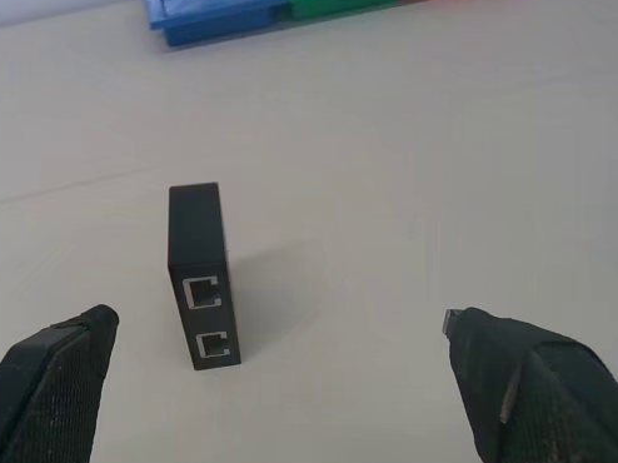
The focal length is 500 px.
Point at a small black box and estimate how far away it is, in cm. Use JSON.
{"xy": [198, 257], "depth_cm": 16.0}
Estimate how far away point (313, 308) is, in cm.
20.7
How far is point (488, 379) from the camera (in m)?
0.083
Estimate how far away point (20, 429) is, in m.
0.062
